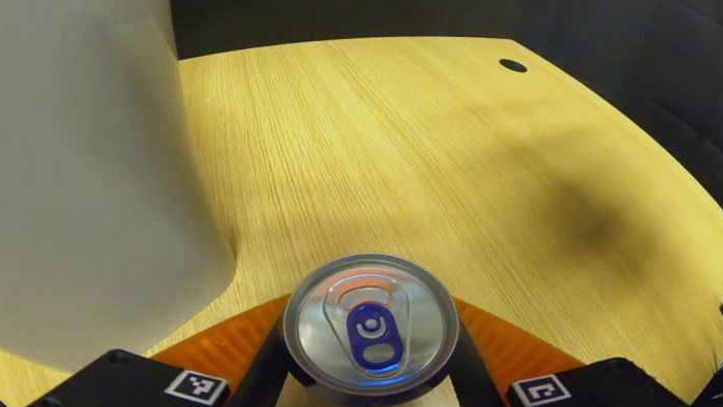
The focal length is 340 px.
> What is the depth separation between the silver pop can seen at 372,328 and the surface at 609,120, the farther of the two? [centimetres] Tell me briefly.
Something like 30.2 cm.
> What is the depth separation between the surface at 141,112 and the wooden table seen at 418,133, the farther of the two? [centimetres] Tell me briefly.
Something like 23.2 cm.
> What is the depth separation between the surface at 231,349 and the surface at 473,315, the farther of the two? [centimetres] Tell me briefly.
Something like 2.8 cm.
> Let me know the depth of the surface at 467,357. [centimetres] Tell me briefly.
Depth: 9.5 cm.
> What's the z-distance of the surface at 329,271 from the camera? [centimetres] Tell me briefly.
It's about 11.0 cm away.
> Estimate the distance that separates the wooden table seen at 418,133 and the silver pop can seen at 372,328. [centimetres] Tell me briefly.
I'd say 26.3 cm.
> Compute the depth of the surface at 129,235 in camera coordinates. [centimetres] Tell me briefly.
The surface at 129,235 sits about 11.1 cm away.
